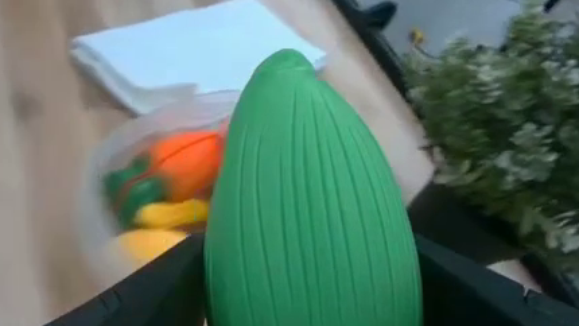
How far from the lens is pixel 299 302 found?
0.076 meters

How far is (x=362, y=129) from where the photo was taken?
0.092 meters

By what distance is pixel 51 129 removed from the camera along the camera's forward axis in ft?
0.876

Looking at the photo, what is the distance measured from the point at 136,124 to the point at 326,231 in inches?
7.74

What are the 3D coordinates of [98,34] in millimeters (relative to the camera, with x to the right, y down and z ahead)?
(-145, -98, 327)

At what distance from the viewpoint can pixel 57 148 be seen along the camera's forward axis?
0.260 meters

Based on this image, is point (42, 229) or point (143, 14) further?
point (143, 14)

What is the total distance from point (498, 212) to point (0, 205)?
0.279 metres

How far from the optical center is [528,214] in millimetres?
235

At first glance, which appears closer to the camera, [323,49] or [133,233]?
[133,233]

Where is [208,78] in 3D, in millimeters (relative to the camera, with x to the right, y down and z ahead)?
(-67, -69, 357)

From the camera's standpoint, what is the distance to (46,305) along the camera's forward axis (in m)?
0.203

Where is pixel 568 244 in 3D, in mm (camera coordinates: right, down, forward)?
(132, 39, 214)

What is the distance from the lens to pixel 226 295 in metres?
0.080

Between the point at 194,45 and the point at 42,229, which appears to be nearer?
the point at 42,229

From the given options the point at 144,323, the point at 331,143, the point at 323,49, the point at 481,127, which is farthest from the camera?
the point at 323,49

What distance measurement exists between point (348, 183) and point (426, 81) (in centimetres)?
22.2

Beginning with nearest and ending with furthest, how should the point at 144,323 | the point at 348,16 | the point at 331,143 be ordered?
the point at 144,323 < the point at 331,143 < the point at 348,16

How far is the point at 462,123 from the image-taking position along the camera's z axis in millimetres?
259

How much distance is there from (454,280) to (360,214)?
0.021m

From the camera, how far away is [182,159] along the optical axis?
0.250 m

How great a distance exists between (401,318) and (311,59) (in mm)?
396

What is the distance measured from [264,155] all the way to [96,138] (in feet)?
0.752
